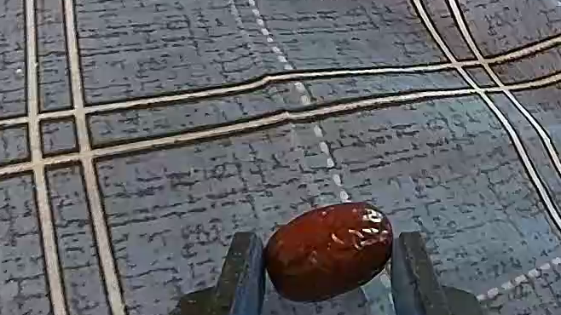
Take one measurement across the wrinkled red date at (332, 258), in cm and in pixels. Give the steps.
True size ≈ 2.1 cm
Endpoints: (313, 209), (346, 291)
Size in pixels = √((346 − 313)² + (291 − 209)²) = 88 px
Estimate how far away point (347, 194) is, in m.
0.154
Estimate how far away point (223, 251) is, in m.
0.132
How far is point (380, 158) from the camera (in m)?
0.165
